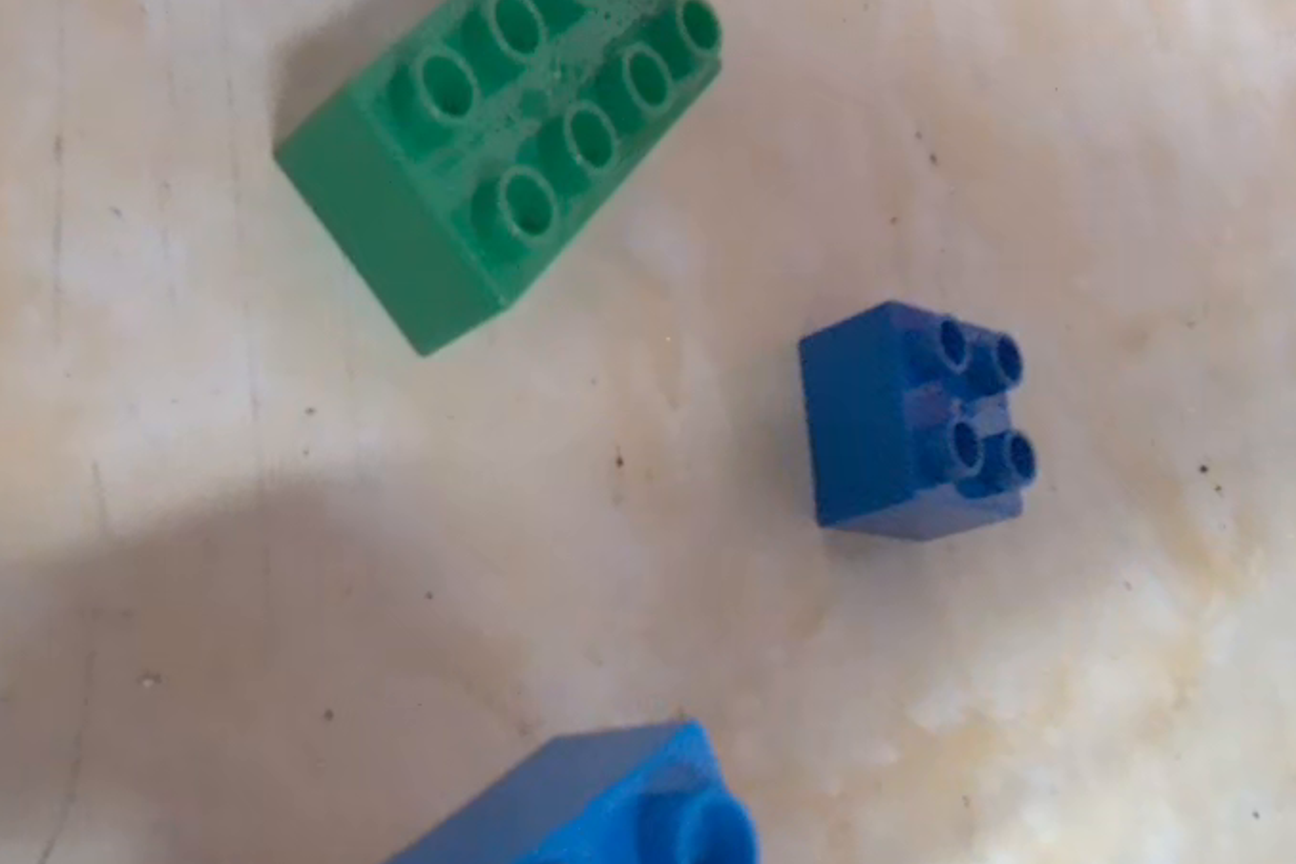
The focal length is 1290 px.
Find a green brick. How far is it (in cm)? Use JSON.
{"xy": [478, 142], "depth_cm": 15.9}
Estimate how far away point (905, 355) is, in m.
0.21
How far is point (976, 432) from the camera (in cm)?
20.8
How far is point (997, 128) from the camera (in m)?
0.28
